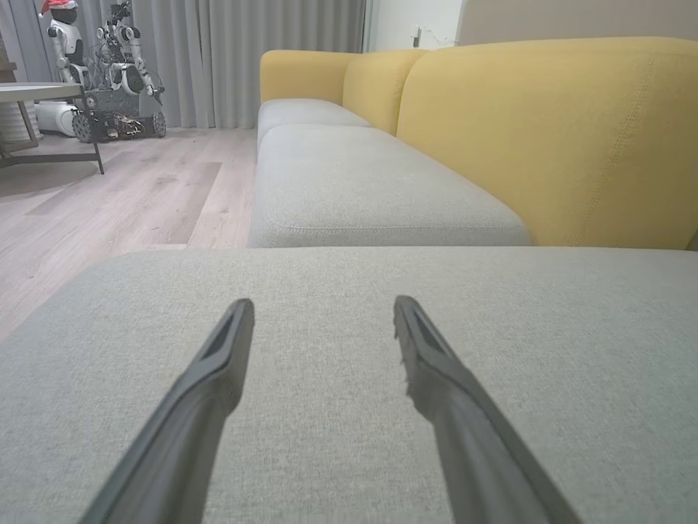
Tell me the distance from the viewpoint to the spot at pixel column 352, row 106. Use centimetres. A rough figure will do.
239
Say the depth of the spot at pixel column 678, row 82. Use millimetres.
592
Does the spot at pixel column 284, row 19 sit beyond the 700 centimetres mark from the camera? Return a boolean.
false
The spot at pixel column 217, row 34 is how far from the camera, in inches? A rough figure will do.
124
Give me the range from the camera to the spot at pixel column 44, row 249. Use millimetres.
1131
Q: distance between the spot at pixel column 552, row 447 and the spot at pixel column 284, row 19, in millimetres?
3835
